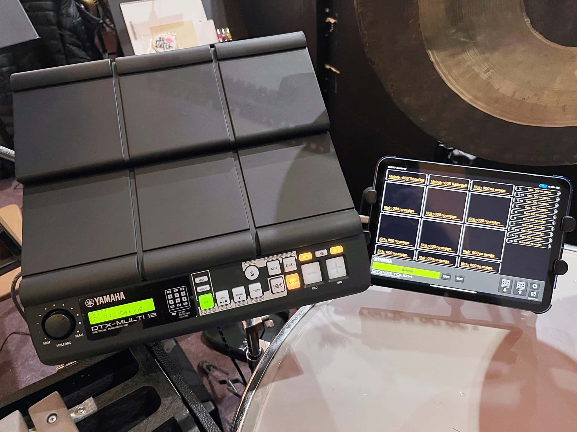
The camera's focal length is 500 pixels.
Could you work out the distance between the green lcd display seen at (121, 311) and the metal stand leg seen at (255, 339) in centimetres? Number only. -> 17.7
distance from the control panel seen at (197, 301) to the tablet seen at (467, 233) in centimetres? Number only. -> 32.8
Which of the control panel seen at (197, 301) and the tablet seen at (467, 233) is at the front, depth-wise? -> control panel
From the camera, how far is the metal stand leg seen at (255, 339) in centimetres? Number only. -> 60.6
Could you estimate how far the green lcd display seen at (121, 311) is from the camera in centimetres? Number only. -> 49.5
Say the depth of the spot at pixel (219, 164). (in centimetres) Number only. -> 53.3
